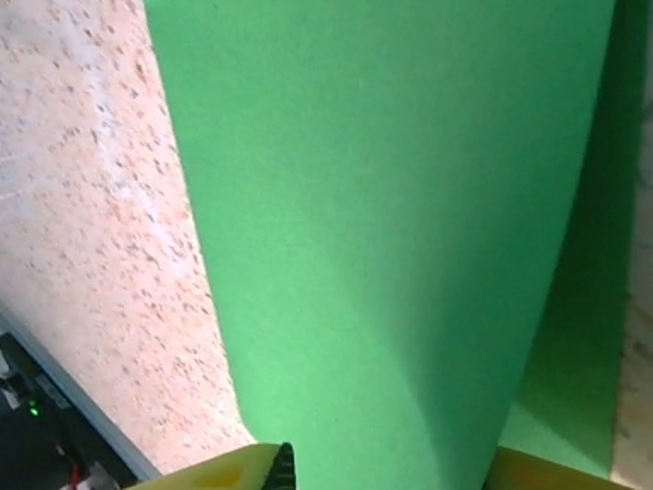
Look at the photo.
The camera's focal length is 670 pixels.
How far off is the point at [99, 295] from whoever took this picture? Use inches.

10.3

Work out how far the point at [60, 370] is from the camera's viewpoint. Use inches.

16.5

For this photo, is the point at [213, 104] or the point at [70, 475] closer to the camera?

point at [213, 104]

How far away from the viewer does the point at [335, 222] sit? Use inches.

4.5

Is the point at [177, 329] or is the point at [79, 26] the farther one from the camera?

point at [177, 329]

